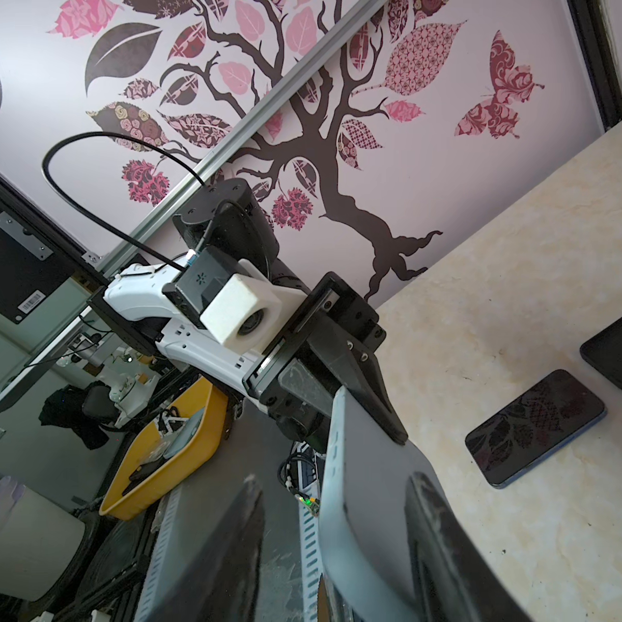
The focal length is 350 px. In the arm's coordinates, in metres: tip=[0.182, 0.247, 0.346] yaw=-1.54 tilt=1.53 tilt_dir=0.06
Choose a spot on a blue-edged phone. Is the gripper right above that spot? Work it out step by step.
Blue-edged phone: at (555, 411)
Going straight down, the gripper lands at: (336, 501)
Offset right in the picture ≈ 0.094 m
Offset up in the picture ≈ 0.220 m
Picture right, in the arm's axes = (cos(yaw), sin(yaw)) = (cos(-1.54), sin(-1.54)) = (0.031, -1.000)
Picture up, in the arm's axes = (-sin(yaw), cos(yaw)) = (1.000, 0.031)
Move = offset right × picture right + offset up × picture up = 0.094 × (0.031, -1.000) + 0.220 × (1.000, 0.031) = (0.223, -0.087) m
Target = tip + move = (0.182, 0.247) + (0.223, -0.087) = (0.405, 0.160) m
Length of the move = √(0.223² + (-0.087)²) = 0.239 m
Lined up (within 0.02 m)? 0.239 ≥ 0.02, so no
